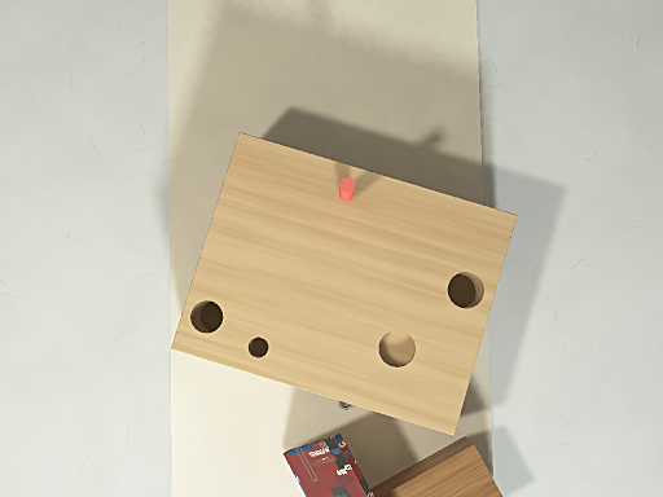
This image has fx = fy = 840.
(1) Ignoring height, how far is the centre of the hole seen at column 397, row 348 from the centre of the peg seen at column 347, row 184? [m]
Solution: 0.101m
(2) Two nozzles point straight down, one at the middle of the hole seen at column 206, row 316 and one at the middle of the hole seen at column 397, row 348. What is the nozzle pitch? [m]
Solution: 0.120m
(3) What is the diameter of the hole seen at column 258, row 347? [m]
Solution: 0.013m
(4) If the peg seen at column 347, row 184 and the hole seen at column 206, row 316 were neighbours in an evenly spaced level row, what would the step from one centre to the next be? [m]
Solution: 0.116m
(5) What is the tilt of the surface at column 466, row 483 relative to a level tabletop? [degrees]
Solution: 0 deg
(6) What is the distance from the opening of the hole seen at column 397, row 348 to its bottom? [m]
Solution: 0.009m
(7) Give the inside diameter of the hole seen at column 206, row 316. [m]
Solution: 0.020m
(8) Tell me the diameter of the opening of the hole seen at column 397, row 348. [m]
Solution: 0.023m
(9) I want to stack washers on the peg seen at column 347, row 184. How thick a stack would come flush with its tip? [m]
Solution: 0.042m
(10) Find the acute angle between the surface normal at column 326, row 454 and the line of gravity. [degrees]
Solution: 55 deg
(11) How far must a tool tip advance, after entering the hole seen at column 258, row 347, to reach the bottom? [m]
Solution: 0.023m
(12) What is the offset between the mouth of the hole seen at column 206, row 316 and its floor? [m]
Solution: 0.040m
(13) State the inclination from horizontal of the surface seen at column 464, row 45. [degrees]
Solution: 0 deg
